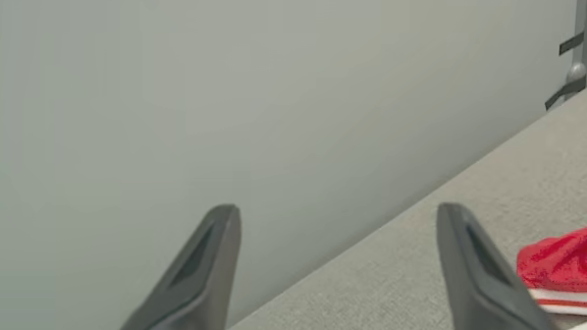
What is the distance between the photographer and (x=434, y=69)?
2.136 feet

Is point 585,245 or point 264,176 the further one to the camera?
point 264,176

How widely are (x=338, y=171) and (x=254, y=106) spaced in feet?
0.507

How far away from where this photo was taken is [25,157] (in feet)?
1.456

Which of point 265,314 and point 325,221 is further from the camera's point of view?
point 325,221

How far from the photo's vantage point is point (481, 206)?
41.0 centimetres

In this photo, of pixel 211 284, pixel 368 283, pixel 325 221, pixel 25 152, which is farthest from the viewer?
pixel 325 221

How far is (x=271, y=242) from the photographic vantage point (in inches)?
24.27

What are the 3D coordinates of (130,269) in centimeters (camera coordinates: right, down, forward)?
(-17.4, 11.2, 53.5)

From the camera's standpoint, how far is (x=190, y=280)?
0.083m

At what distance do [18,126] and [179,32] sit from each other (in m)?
0.162

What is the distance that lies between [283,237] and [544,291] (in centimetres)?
37.2

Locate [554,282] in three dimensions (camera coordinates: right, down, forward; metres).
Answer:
(0.155, 0.070, 0.284)

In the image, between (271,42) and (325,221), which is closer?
(271,42)

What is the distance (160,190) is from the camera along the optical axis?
0.520m

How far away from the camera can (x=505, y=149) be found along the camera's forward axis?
493 millimetres

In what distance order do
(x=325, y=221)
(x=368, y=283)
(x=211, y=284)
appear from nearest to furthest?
(x=211, y=284), (x=368, y=283), (x=325, y=221)

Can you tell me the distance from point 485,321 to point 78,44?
1.416ft

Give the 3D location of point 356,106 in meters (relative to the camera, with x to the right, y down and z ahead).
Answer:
(0.077, -0.071, 0.607)

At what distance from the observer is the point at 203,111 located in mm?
510

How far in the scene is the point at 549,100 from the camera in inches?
31.98

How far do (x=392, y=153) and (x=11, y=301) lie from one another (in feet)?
1.551

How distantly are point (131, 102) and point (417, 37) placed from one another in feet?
1.149
